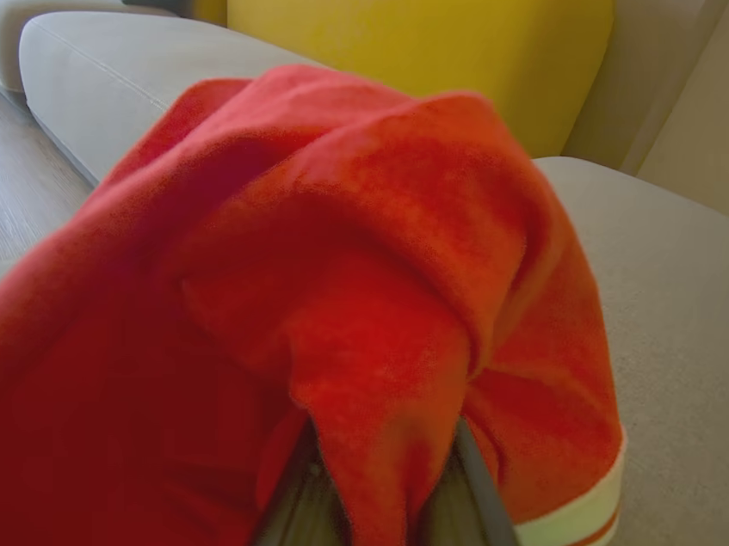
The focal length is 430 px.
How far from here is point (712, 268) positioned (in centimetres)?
44.2

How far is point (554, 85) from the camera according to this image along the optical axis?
2.621 feet

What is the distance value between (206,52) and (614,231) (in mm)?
887

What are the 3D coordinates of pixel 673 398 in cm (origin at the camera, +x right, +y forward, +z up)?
(19.6, 26.1, -8.0)

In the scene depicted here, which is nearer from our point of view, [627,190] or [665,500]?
[665,500]

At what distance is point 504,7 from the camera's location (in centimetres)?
75.5

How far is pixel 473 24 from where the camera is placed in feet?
2.616

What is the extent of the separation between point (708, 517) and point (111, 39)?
1196 mm

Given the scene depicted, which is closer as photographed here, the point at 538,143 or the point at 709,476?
the point at 709,476

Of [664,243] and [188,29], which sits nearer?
[664,243]

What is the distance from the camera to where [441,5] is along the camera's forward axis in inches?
32.93

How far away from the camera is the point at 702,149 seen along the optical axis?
1.038m

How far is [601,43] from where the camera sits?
0.815 metres

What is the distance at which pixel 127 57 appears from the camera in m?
0.822

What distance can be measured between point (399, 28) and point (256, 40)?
42.9 cm

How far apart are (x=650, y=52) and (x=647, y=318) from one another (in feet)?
2.587

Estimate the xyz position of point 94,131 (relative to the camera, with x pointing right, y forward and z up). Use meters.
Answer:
(-0.537, 0.859, 0.282)

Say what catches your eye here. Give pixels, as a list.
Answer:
- red clothing (315,306)
